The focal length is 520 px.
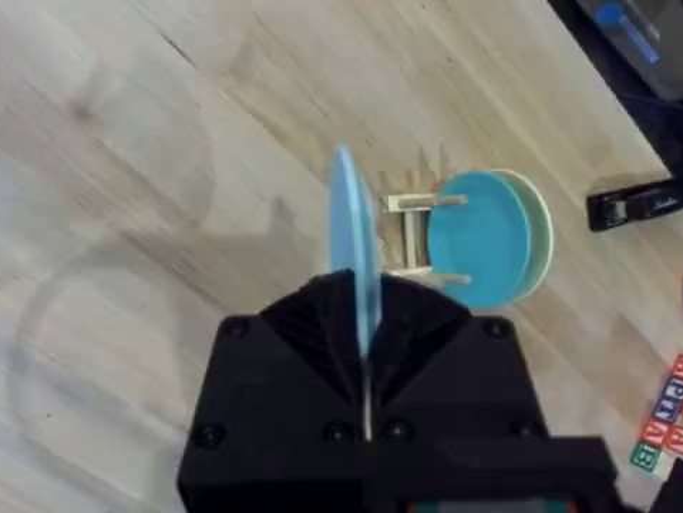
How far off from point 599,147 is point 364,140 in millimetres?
294

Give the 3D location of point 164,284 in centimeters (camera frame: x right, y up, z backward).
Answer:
(-13.4, -2.1, -40.1)

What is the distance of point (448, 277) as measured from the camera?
443 mm

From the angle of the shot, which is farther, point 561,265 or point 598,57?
point 598,57

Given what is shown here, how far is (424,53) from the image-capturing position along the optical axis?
479 millimetres

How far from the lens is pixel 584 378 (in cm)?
58.3

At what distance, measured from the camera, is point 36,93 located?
362 millimetres

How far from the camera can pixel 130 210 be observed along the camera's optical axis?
0.389 meters

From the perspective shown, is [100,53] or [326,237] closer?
[100,53]

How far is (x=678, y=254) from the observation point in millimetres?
639

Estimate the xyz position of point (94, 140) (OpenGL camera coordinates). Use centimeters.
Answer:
(-17.6, 8.3, -37.8)

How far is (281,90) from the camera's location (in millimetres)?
428

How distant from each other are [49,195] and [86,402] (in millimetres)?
150

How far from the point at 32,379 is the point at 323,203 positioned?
0.251 m

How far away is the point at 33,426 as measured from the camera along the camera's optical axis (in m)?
0.372

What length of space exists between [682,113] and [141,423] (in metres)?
2.168

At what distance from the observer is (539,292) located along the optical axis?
0.550 metres

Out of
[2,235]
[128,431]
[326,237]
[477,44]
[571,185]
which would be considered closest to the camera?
[2,235]

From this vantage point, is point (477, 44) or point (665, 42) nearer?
point (477, 44)

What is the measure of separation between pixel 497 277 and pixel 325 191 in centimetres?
16.0

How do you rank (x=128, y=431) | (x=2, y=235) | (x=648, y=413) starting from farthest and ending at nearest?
1. (x=648, y=413)
2. (x=128, y=431)
3. (x=2, y=235)

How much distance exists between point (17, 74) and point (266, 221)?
19.7 centimetres

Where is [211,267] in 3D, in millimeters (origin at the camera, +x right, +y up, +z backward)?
(-102, -8, -414)
